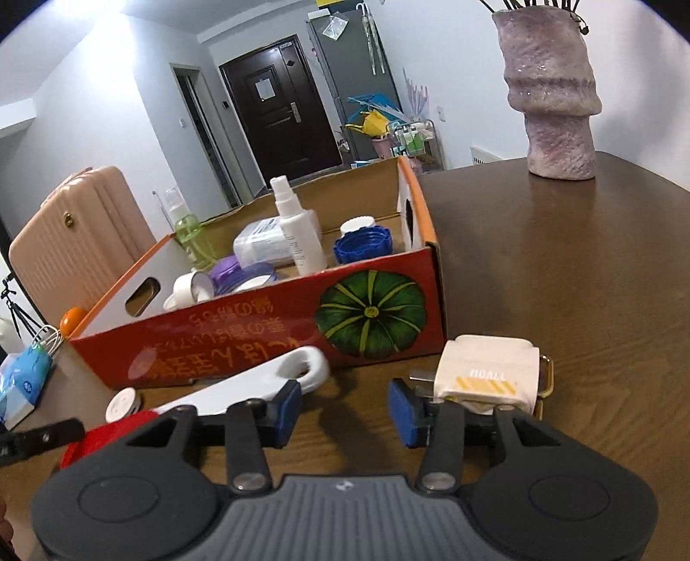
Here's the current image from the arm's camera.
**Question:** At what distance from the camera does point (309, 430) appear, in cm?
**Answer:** 16.9 cm

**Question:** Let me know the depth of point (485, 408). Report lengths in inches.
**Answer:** 4.6 in

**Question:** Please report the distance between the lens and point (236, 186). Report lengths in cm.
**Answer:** 362.7 cm

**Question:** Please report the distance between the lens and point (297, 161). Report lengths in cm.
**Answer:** 426.6 cm

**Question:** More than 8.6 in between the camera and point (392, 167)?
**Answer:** yes

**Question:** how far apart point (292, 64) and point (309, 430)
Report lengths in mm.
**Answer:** 4748 mm

